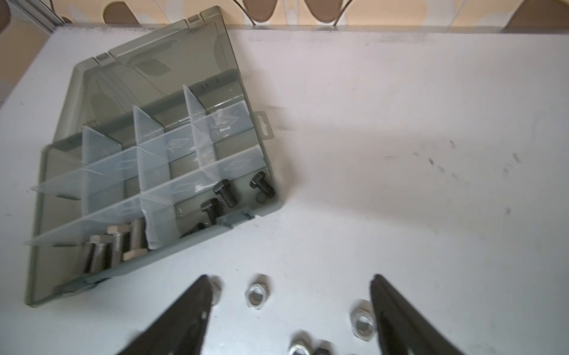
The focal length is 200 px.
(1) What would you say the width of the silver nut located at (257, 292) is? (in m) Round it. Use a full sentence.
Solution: The silver nut located at (257, 292) is approximately 0.03 meters in width.
